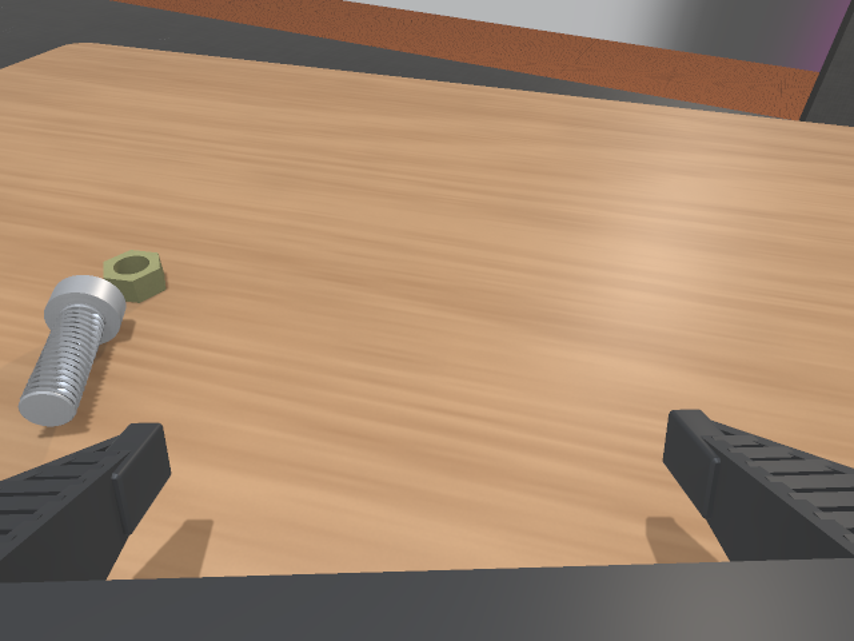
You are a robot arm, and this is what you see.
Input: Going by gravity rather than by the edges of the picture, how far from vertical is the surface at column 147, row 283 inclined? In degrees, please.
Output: 1 degree
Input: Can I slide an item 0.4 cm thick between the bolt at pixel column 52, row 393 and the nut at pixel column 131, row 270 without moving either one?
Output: yes
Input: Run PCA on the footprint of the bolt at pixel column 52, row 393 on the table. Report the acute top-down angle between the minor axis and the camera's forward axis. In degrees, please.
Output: 79 degrees
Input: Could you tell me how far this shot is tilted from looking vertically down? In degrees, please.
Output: 51 degrees
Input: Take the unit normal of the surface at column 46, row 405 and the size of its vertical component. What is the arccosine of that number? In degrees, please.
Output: 90 degrees
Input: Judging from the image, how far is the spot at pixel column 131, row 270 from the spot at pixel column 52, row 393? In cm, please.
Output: 6.6 cm
